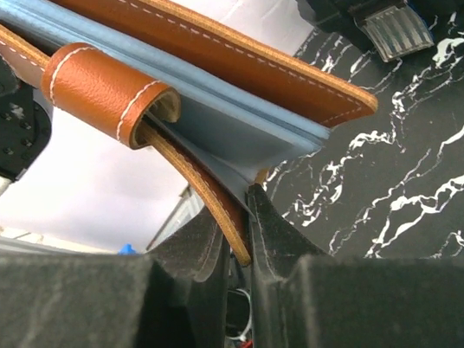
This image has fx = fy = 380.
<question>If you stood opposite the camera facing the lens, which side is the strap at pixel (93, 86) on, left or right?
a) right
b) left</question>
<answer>a)</answer>
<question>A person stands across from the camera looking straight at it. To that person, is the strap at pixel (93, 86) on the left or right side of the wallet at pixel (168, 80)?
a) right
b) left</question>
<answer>a)</answer>
